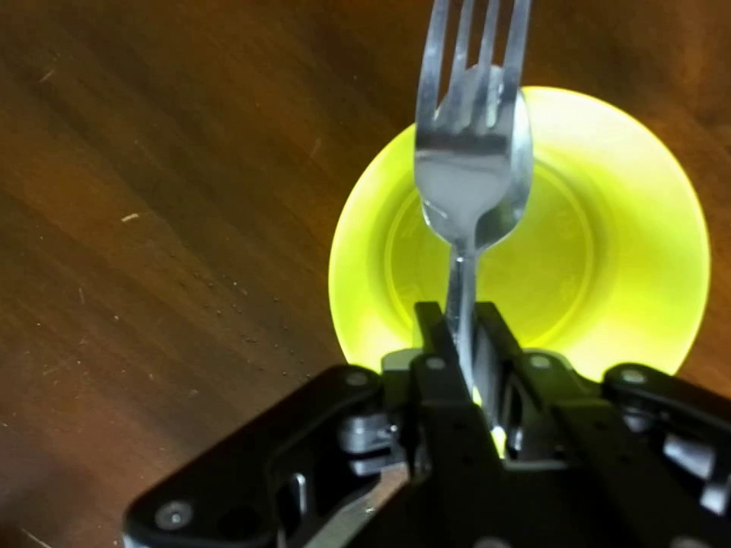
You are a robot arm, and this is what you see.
How far into the scene is the spot at <133, 133>, counting from the camera, in mm? -> 219mm.
Depth-wise, how much farther is the spot at <537, 287> than the silver spoon at <512, 209>, in mm? -> 59mm.
Compute the depth of the yellow bowl at <664, 237> in camera coordinates. Give it in mm. -> 190mm.
Estimate the camera's range to the spot at <218, 74>. Give it in mm. -> 214mm.
Which is closer to where the photo was taken from, the spot at <674, 498> or the silver fork at <464, 172>? -> The spot at <674, 498>.
Tell me how far into the scene the spot at <181, 241> sits, measured from the camera. Give it in mm. -> 228mm.
Estimate how far from the lens the spot at <479, 340> is. Give it in mm. -> 157mm.
